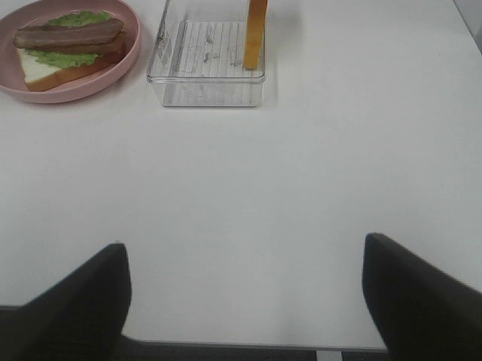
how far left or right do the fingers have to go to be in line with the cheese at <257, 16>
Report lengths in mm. My estimate is 25 mm right.
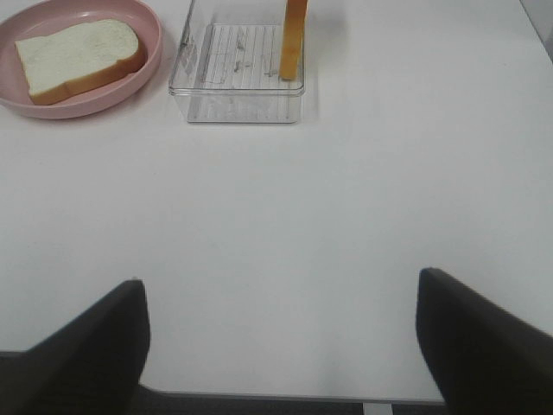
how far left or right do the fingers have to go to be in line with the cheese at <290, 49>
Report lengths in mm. My estimate is 22 mm right.
